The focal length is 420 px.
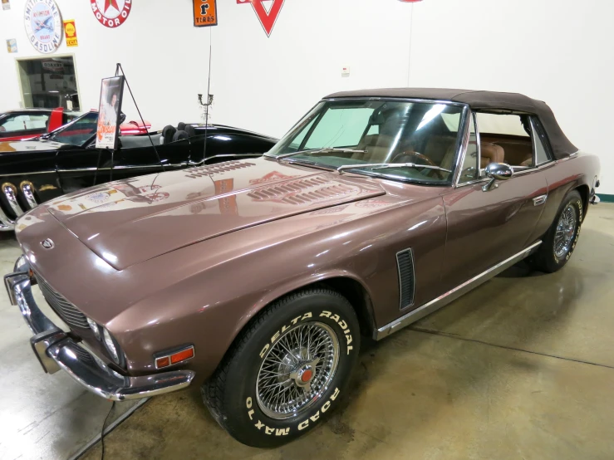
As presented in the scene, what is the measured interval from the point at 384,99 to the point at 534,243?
151 centimetres

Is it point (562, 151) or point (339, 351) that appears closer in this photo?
point (339, 351)

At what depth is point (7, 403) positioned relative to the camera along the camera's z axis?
2.05m

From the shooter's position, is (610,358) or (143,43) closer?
(610,358)

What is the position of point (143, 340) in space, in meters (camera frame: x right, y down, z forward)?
(-0.50, 0.34, 1.28)

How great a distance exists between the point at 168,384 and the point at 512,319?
2.32 m

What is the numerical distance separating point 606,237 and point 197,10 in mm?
6986

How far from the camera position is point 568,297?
3.05 metres

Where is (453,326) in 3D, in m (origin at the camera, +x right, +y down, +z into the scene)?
(0.94, 0.62, 2.70)

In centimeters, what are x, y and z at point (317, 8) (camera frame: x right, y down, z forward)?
(16, -328, 619)

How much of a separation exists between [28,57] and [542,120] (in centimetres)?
1097

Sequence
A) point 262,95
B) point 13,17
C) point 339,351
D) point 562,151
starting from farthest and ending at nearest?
point 13,17
point 262,95
point 562,151
point 339,351

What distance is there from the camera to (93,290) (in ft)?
4.62

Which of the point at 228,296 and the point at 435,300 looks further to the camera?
the point at 435,300

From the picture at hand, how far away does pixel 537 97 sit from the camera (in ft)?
17.5

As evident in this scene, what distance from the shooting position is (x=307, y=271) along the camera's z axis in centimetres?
156

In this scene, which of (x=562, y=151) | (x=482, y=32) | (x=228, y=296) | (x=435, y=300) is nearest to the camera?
(x=228, y=296)

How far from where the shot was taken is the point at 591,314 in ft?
9.29

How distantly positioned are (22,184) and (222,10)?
190 inches

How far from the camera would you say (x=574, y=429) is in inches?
73.9

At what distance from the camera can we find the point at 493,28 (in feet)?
17.3

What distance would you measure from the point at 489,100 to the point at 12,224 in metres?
3.87

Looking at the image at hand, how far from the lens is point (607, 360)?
237 centimetres
